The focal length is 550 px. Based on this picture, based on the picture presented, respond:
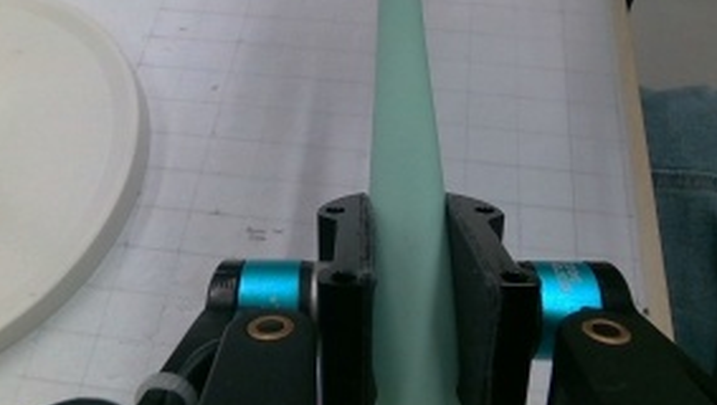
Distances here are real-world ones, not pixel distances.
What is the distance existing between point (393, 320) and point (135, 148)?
0.643 ft

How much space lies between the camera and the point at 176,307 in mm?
221

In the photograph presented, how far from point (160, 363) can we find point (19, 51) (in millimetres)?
175

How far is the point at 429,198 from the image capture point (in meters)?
0.095

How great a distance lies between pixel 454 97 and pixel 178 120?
0.438 ft

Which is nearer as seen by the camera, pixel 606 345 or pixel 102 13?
pixel 606 345

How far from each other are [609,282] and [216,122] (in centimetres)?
21.9

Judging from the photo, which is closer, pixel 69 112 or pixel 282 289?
pixel 282 289

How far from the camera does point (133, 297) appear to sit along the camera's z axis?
0.223m

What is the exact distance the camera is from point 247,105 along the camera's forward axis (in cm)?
26.7

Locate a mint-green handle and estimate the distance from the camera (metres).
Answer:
[406,102], 0.102 metres

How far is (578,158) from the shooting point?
0.827 ft

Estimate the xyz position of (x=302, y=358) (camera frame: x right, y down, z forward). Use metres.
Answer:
(-0.006, 0.018, 0.063)

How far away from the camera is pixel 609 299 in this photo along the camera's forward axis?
7.4 centimetres

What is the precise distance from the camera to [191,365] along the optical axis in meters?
0.069

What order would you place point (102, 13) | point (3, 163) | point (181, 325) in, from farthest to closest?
point (102, 13) → point (3, 163) → point (181, 325)

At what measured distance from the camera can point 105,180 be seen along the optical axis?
0.237 metres

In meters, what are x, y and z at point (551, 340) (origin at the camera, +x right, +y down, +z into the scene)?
(0.026, 0.019, 0.074)
